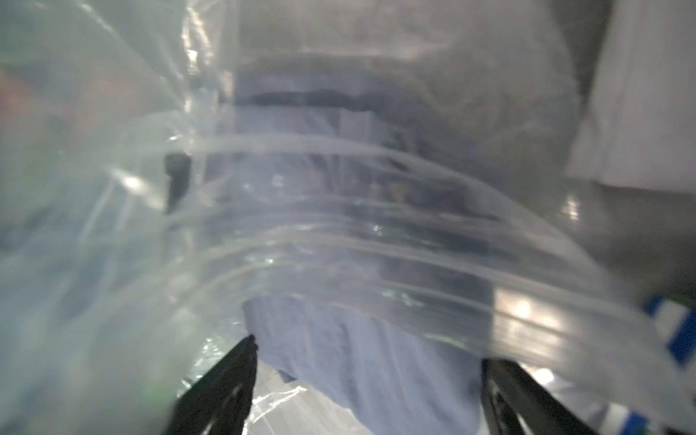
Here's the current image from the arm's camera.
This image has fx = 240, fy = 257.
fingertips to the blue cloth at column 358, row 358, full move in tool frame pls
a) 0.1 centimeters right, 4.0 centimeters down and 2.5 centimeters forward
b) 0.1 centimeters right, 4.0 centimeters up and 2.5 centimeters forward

a)

